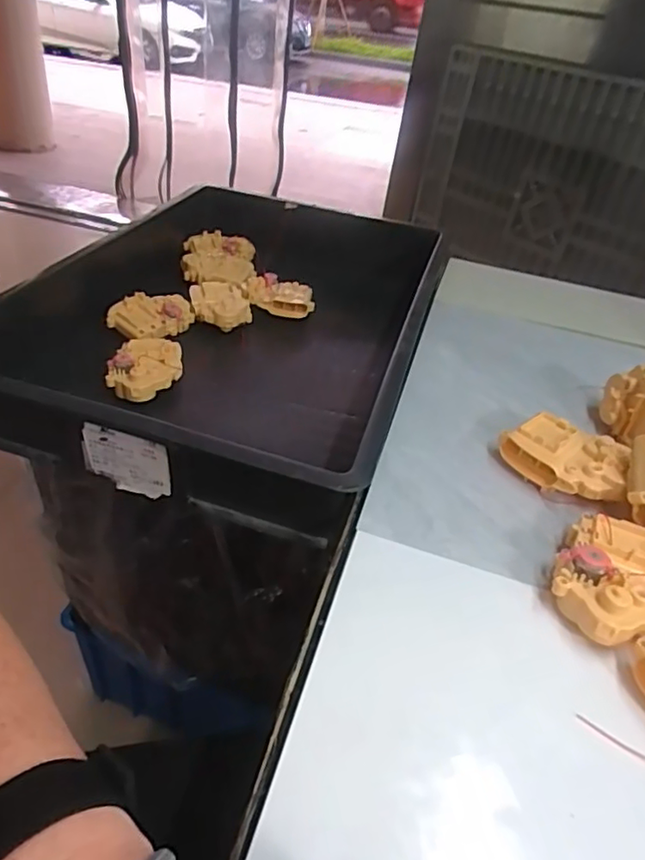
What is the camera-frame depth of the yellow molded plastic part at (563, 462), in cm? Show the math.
Edge pixels: (500, 435), (626, 484)
Physical size parallel to the image plane: about 10.7 cm
Apparent size = sqrt((626 - 500)^2 + (484 - 435)^2) = 135 px
Focal length: about 580 px
Distance = focal length * physical size / apparent size = 580 * 10.7 / 135 = 46.0 cm
